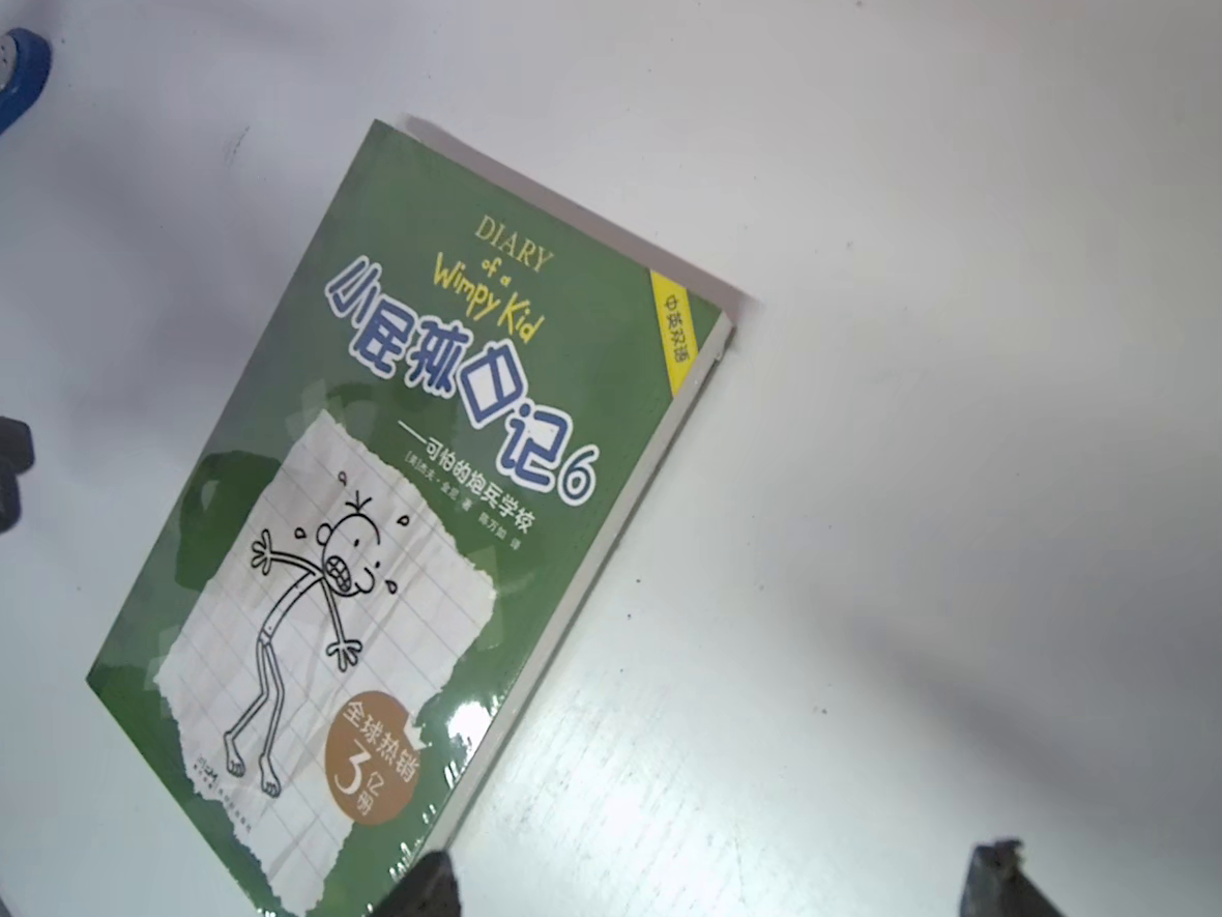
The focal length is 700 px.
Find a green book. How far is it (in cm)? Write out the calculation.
Position in the image: (475, 372)
Endpoints: (211, 845), (558, 219)
Apparent size = sqrt((558 - 211)^2 + (845 - 219)^2) = 716 px
Physical size: about 21.4 cm
Depth = focal length * physical size / apparent size = 700 * 21.4 / 716 = 20.9 cm
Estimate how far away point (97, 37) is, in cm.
31.8
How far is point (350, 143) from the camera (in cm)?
25.2
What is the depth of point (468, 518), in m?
0.204
